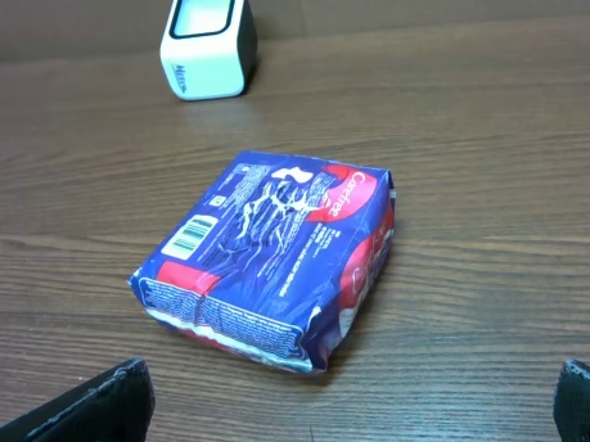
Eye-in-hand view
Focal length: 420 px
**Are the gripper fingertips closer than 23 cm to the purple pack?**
yes

